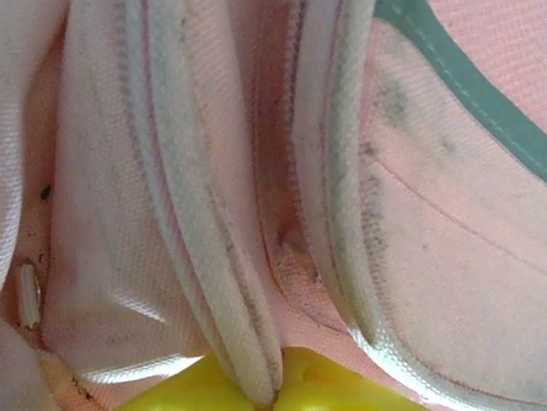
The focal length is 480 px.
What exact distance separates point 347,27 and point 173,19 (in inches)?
1.15

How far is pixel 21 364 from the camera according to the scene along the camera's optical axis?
9.4cm

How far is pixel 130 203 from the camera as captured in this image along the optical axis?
0.082 m

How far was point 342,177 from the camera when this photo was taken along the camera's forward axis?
0.282ft

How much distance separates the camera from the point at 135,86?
0.244 feet

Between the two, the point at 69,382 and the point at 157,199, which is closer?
the point at 157,199

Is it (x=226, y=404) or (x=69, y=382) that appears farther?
(x=69, y=382)

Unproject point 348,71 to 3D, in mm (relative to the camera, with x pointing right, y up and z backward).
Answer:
(13, 23, -82)

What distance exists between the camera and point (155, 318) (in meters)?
0.088

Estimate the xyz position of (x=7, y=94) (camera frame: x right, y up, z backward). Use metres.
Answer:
(-0.046, 0.019, -0.083)

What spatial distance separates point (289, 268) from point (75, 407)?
5.2 centimetres

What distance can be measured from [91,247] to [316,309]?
4.8cm

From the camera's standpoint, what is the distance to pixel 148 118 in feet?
0.245

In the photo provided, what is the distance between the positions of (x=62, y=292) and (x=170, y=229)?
0.035 metres

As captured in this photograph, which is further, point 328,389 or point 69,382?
point 69,382

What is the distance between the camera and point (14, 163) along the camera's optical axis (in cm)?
8.5

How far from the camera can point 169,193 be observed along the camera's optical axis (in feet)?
0.250

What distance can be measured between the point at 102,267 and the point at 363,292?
4.9 cm

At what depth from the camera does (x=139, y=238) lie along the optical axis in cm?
8.4

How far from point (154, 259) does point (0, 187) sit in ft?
0.099

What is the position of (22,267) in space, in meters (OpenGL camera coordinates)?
(-0.050, -0.012, -0.095)
